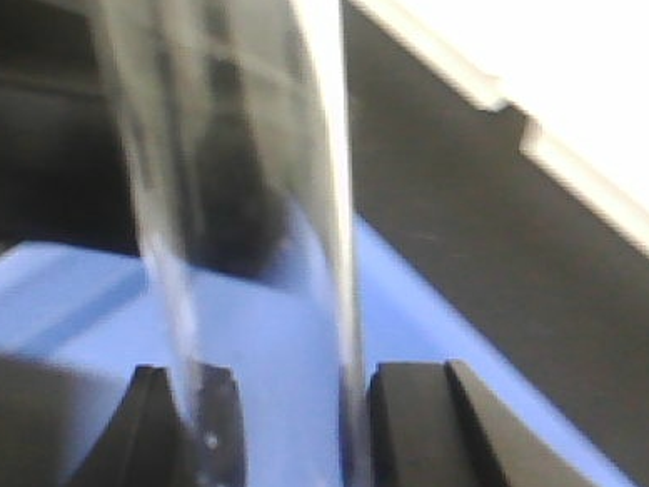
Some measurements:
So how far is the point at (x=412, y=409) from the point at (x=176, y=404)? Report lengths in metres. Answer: 0.027
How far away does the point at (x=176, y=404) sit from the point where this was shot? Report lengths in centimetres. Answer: 9.7
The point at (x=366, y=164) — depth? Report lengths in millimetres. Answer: 425
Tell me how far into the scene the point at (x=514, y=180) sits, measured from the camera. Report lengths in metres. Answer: 0.425
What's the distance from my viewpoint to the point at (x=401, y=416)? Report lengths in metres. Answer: 0.094
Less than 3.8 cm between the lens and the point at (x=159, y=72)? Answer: No
